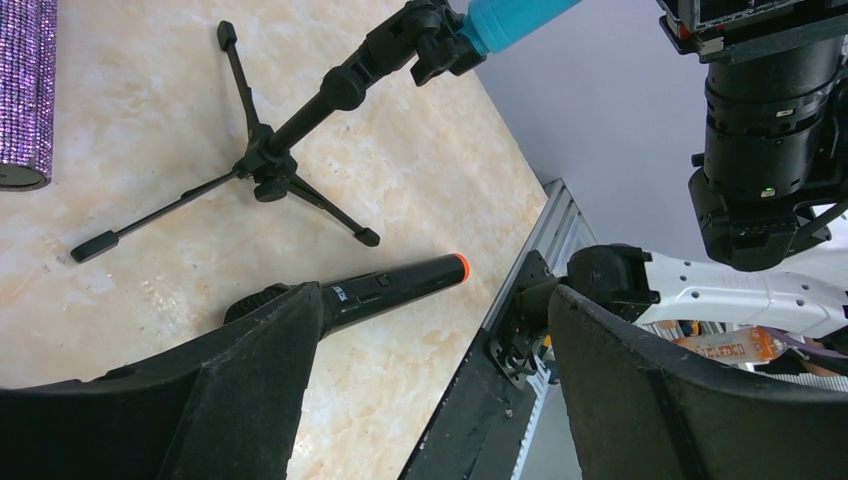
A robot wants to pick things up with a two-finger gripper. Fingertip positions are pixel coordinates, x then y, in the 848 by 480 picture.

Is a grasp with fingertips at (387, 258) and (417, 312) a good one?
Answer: Yes

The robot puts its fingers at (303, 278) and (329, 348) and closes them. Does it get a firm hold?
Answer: No

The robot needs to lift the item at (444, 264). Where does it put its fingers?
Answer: [[380, 260], [399, 319]]

